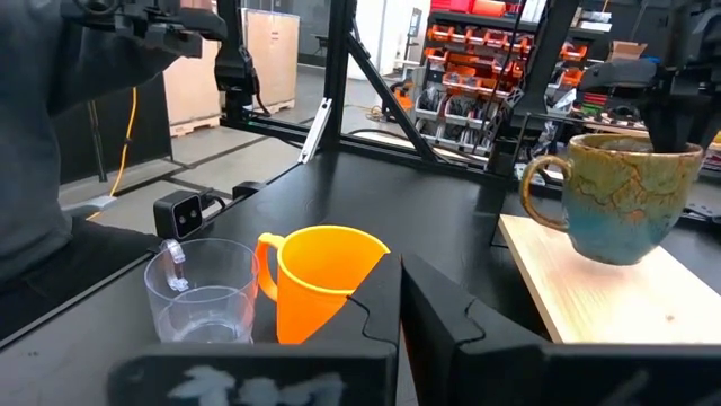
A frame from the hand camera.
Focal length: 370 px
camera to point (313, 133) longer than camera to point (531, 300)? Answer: Yes
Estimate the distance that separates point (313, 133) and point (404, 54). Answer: ~413.7 cm
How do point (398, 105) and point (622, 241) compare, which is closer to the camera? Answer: Point (622, 241)
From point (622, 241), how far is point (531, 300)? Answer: ~11.0 cm
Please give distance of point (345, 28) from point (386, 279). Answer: ~68.1 cm
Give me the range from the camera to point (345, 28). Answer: ~67.3 cm
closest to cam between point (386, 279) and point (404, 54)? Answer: Point (386, 279)
